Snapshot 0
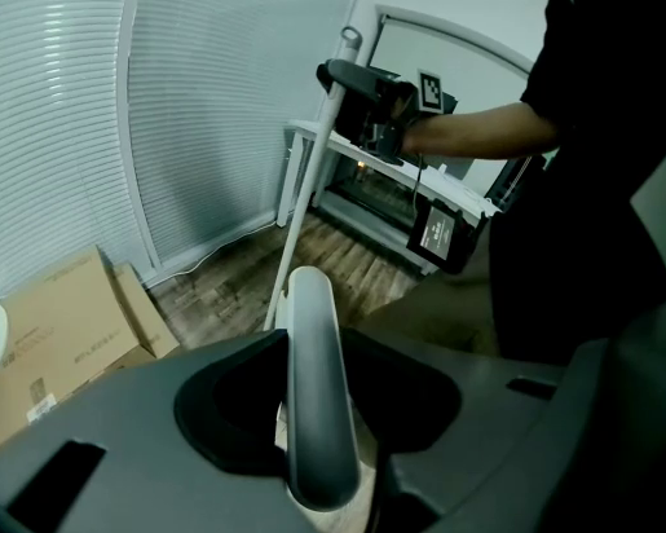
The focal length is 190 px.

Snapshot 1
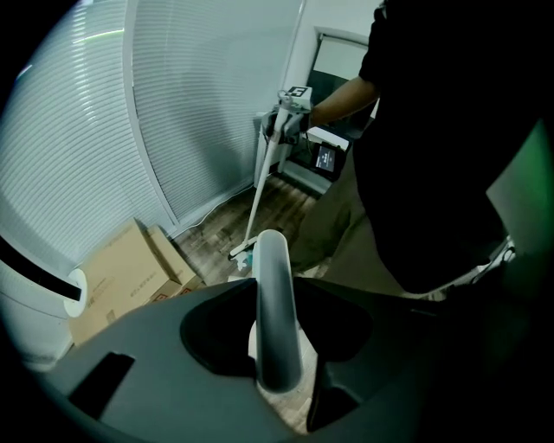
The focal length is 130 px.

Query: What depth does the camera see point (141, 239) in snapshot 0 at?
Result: 57.0 centimeters.
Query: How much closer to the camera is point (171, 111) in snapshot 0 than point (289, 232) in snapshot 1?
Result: 71.1 centimeters.
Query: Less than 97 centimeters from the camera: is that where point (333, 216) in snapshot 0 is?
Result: No.
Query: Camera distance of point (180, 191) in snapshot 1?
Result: 71.8 centimeters.
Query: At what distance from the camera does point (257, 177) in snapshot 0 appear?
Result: 98.1 centimeters.
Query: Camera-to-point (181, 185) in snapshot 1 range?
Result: 70.1 centimeters.
